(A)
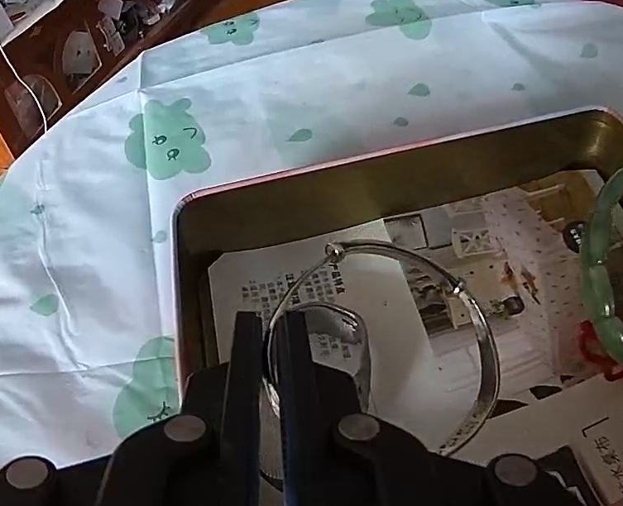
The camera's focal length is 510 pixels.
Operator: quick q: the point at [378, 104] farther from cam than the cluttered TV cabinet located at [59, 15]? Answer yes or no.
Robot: no
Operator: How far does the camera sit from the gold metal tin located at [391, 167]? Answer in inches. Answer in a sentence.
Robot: The gold metal tin located at [391, 167] sits 7.8 inches from the camera.
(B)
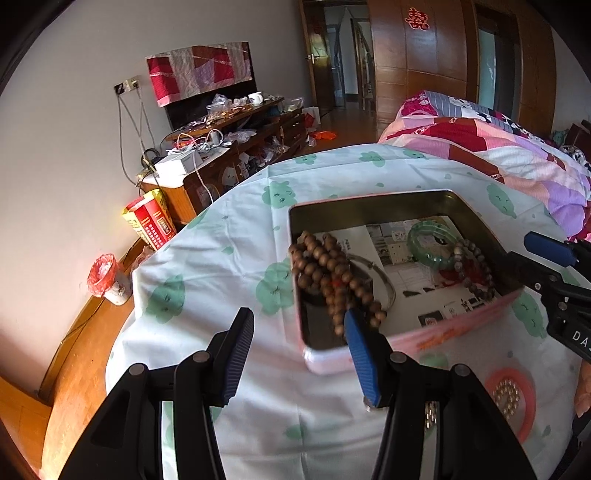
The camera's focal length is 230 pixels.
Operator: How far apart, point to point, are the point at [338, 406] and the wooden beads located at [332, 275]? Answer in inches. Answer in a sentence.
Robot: The wooden beads located at [332, 275] lie at a distance from the point at [338, 406] of about 3.6 inches.
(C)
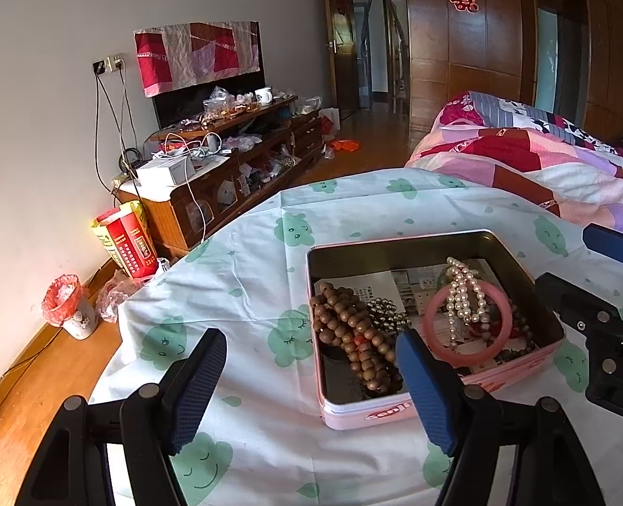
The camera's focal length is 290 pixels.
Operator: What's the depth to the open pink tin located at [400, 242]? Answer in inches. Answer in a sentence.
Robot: The camera sees the open pink tin located at [400, 242] at a depth of 10.2 inches.
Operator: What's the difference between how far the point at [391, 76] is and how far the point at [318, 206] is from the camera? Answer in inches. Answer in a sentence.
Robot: From the camera, the point at [391, 76] is more distant than the point at [318, 206] by 138.8 inches.
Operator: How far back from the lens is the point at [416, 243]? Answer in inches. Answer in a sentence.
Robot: The distance between the lens and the point at [416, 243] is 10.3 inches.
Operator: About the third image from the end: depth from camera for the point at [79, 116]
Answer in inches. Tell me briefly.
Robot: The point at [79, 116] is at a depth of 11.3 inches.
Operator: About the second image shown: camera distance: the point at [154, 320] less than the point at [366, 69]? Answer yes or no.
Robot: yes
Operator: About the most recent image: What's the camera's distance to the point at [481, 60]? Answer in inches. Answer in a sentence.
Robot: Measured from the camera, the point at [481, 60] is 76.8 inches away.
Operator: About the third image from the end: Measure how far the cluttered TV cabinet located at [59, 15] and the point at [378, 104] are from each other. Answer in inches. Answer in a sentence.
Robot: The Euclidean distance from the cluttered TV cabinet located at [59, 15] to the point at [378, 104] measures 40.4 inches.
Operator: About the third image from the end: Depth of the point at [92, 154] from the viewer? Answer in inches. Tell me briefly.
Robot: The point at [92, 154] sits 10.3 inches from the camera.
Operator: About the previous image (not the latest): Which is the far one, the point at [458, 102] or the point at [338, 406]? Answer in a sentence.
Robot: Of the pair the point at [458, 102] and the point at [338, 406], the one farther out is the point at [458, 102].
